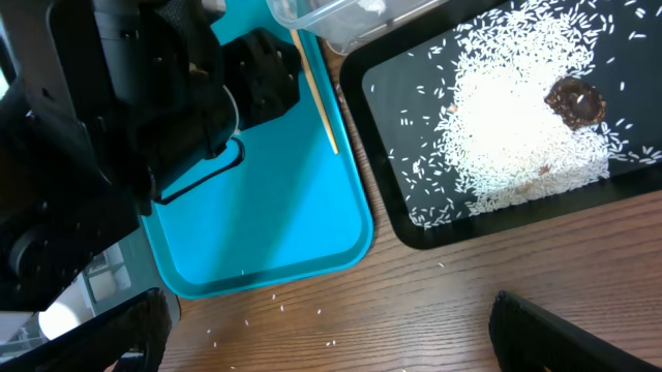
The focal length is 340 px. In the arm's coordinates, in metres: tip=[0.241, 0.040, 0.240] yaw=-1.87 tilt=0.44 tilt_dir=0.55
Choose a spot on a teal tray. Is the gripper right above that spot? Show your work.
Teal tray: at (270, 226)
Spot straight below the gripper: (414, 187)
Gap right in the picture: about -0.161 m
Gap up in the picture: about -0.056 m
Picture right, in the arm's axes = (cos(yaw), sin(yaw)) = (cos(-1.87), sin(-1.87)) = (-0.295, -0.956)
Picture up, in the arm's axes = (-sin(yaw), cos(yaw)) = (0.956, -0.295)
Move = gap right * picture right + gap up * picture up = -0.161 * (-0.295, -0.956) + (-0.056) * (0.956, -0.295) = (-0.006, 0.170) m
New position = tip + move = (0.241, 0.040) + (-0.006, 0.170) = (0.235, 0.210) m
Distance to move = sqrt((-0.006)^2 + 0.170^2) = 0.170 m
Lined up (within 0.02 m)? 0.170 >= 0.02, so no
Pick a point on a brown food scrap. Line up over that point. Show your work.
Brown food scrap: at (575, 101)
Spot straight below the gripper: (414, 187)
Gap right in the picture: about 0.119 m
Gap up in the picture: about 0.078 m
Picture right, in the arm's axes = (cos(yaw), sin(yaw)) = (cos(-1.87), sin(-1.87)) = (-0.295, -0.956)
Picture up, in the arm's axes = (-sin(yaw), cos(yaw)) = (0.956, -0.295)
Move = gap right * picture right + gap up * picture up = 0.119 * (-0.295, -0.956) + 0.078 * (0.956, -0.295) = (0.039, -0.137) m
New position = tip + move = (0.241, 0.040) + (0.039, -0.137) = (0.280, -0.097) m
Distance to move = sqrt(0.039^2 + (-0.137)^2) = 0.142 m
Lined up to begin with (within 0.02 m)? 0.142 >= 0.02, so no
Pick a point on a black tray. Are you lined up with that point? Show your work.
Black tray: at (635, 180)
Spot straight below the gripper: (414, 187)
Gap right in the picture: about 0.166 m
Gap up in the picture: about 0.018 m
Picture right, in the arm's axes = (cos(yaw), sin(yaw)) = (cos(-1.87), sin(-1.87)) = (-0.295, -0.956)
Picture up, in the arm's axes = (-sin(yaw), cos(yaw)) = (0.956, -0.295)
Move = gap right * picture right + gap up * picture up = 0.166 * (-0.295, -0.956) + 0.018 * (0.956, -0.295) = (-0.032, -0.164) m
New position = tip + move = (0.241, 0.040) + (-0.032, -0.164) = (0.209, -0.124) m
Distance to move = sqrt((-0.032)^2 + (-0.164)^2) = 0.167 m
Lined up (within 0.02 m)? 0.167 >= 0.02, so no
